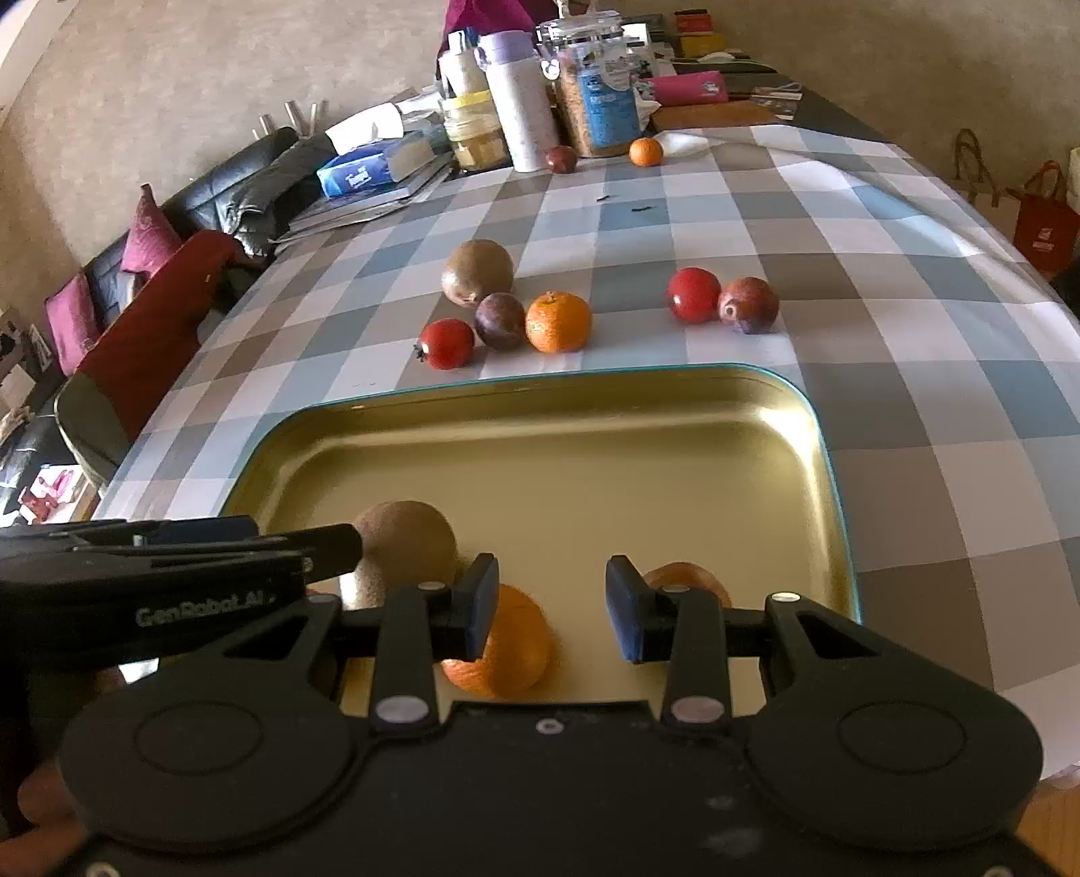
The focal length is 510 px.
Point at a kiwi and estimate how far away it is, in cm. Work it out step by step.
Pixel: (478, 269)
Edge pixels: (442, 287), (509, 256)
Span in pixels = sqrt((509 - 442)**2 + (287 - 256)**2) = 74 px
True span ~ 5.4 cm
Depth = focal length * true span / span in pixels = 510 * 5.4 / 74 = 37.2 cm
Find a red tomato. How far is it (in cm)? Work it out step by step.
Pixel: (444, 345)
Edge pixels: (417, 344), (473, 344)
Span in pixels = 473 - 417 = 56 px
True span ~ 3.6 cm
Depth = focal length * true span / span in pixels = 510 * 3.6 / 56 = 32.8 cm
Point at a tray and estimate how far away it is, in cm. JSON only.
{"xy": [707, 464], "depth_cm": 22.8}
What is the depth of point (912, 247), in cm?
31.0
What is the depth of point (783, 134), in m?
0.491
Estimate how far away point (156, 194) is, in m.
1.707
